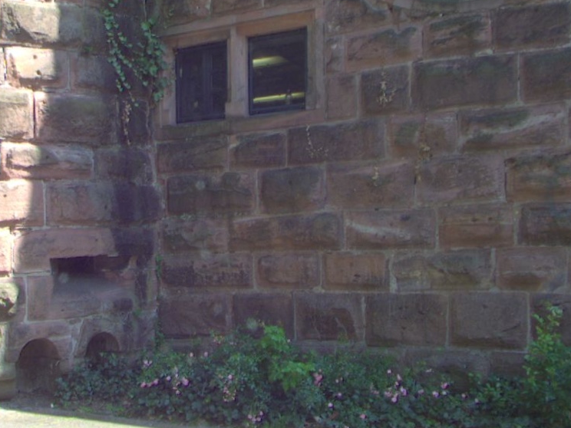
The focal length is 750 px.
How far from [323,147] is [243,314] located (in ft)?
5.77

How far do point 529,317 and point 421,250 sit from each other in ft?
3.35

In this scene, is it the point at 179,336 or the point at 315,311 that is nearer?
the point at 315,311

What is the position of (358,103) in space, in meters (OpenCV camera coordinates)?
(0.64, -0.98, 7.35)

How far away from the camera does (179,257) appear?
7.93 metres

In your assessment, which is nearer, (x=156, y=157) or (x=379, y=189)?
(x=379, y=189)

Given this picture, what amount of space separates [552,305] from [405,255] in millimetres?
1498

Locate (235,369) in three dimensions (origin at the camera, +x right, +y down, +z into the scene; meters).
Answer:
(-0.41, 1.25, 6.26)

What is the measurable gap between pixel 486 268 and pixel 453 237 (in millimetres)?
379

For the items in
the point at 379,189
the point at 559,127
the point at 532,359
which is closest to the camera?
the point at 532,359

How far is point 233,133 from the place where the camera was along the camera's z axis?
780 cm

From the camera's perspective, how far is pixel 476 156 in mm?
6976

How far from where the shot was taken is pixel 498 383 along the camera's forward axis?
22.1ft

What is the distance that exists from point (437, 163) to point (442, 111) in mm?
445

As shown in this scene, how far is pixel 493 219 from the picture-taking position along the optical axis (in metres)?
6.92

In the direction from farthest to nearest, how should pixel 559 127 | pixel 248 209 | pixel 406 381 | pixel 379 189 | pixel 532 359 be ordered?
pixel 248 209, pixel 379 189, pixel 559 127, pixel 406 381, pixel 532 359

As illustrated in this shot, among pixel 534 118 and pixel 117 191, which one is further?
pixel 117 191

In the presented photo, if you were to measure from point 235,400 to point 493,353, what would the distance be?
2312mm

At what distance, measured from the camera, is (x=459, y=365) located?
6.87 metres

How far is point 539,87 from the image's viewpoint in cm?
686

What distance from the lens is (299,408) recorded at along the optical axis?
6.29m

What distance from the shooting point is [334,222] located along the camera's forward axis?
7.35 m

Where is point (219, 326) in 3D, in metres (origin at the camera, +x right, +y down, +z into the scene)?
(-0.67, 1.12, 7.75)
